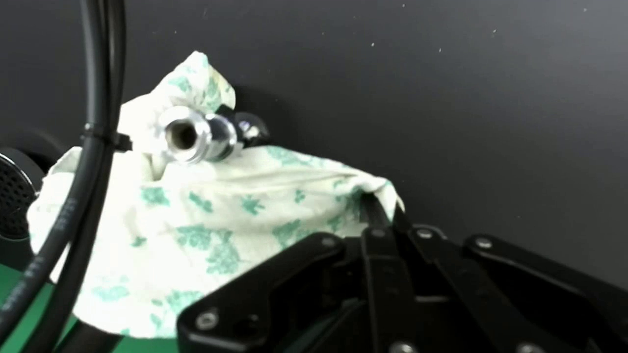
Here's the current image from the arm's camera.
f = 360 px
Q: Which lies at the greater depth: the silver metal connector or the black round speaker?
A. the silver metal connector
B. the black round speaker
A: B
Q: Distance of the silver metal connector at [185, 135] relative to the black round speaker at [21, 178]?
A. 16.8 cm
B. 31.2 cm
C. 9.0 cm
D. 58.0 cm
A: B
